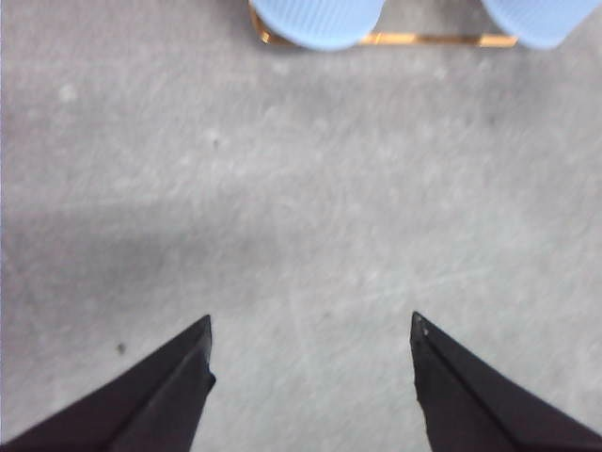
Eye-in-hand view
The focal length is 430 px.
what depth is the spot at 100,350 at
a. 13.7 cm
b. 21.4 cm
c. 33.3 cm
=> b. 21.4 cm
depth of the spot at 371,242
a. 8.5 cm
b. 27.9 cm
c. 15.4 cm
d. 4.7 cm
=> b. 27.9 cm
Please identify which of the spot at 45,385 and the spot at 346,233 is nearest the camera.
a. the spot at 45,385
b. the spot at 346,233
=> a. the spot at 45,385
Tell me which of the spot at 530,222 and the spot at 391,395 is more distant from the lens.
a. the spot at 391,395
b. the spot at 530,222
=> b. the spot at 530,222
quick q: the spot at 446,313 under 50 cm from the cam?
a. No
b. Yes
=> b. Yes
